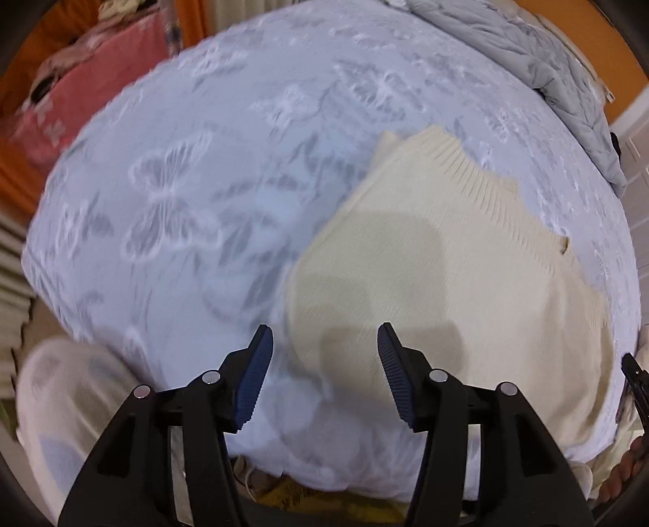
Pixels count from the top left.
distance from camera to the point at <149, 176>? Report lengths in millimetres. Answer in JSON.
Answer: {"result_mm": 189}
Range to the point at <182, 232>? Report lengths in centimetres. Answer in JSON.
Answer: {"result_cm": 18.0}
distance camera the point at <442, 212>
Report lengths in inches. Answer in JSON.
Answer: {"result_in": 7.5}
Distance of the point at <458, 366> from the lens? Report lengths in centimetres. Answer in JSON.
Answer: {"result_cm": 15.9}
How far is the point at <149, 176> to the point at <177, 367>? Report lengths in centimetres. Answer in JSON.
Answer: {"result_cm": 17.7}
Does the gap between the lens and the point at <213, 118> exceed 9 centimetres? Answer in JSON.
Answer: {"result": true}
